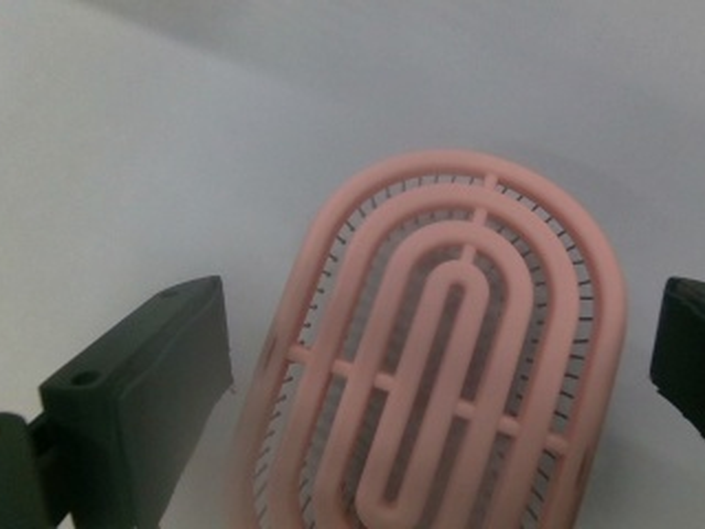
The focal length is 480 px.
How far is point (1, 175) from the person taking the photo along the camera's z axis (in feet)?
0.53

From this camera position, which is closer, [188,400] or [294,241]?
[188,400]

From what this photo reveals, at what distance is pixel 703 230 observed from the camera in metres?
0.12

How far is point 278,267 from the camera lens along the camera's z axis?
14.3 cm

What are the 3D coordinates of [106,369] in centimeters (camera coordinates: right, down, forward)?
(-3.1, 1.3, 6.4)

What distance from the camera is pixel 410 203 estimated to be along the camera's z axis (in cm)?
11.0

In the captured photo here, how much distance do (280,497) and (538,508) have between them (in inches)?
2.15

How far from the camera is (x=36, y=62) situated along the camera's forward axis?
16.5cm

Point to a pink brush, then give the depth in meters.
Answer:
(448, 364), 0.102 meters

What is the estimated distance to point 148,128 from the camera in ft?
0.51

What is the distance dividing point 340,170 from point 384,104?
0.02 metres

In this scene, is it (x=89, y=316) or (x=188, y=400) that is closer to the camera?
(x=188, y=400)

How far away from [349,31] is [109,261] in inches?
4.01

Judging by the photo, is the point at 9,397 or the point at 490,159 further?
the point at 9,397

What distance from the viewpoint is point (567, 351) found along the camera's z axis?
97 millimetres

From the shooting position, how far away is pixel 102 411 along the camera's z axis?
0.06 metres

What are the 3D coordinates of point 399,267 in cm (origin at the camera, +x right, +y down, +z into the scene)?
(1.1, 0.1, 10.6)

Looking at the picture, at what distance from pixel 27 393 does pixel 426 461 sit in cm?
12.4
